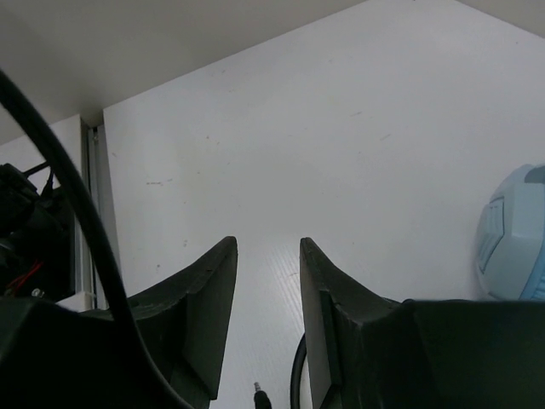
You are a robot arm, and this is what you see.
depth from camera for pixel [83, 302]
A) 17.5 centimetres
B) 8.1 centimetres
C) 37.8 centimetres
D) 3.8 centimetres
C
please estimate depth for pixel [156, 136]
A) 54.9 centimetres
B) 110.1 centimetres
A
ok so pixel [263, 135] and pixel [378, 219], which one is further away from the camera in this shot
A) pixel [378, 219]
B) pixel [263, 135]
B
